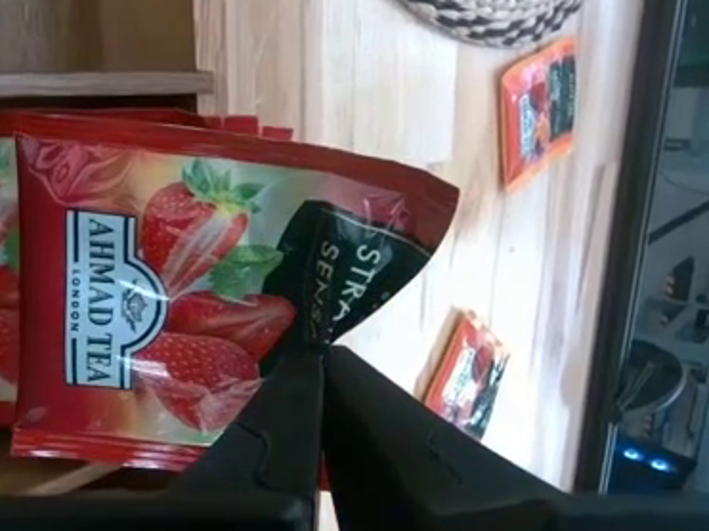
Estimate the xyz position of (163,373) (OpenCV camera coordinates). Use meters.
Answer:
(-0.035, 0.020, 0.112)

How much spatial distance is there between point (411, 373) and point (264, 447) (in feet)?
0.81

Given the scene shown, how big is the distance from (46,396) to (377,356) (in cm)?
18.7

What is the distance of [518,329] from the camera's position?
396mm

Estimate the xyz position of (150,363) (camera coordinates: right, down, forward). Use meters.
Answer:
(-0.038, 0.018, 0.111)

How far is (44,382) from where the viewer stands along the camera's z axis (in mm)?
108

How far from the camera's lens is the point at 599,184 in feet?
1.47

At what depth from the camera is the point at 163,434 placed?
0.374 ft

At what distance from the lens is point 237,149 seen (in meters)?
0.10

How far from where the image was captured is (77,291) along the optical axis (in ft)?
0.34

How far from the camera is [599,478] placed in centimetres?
54.6

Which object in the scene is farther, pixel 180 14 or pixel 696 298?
pixel 696 298

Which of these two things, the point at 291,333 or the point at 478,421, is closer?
the point at 291,333

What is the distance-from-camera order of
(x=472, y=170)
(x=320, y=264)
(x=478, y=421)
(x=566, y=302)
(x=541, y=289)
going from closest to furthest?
(x=320, y=264), (x=472, y=170), (x=478, y=421), (x=541, y=289), (x=566, y=302)

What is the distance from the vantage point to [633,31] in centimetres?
43.6

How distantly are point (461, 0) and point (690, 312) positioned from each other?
3626 millimetres

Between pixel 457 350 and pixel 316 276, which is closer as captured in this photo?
pixel 316 276

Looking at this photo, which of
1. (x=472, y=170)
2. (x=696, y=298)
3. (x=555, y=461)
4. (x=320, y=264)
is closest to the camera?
(x=320, y=264)

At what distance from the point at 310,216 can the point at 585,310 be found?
16.35 inches

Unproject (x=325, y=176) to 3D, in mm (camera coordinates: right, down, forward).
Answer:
(-5, -15, 109)

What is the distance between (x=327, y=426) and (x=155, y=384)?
39mm

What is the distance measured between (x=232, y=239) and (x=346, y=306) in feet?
0.08

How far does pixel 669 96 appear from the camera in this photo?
0.46m
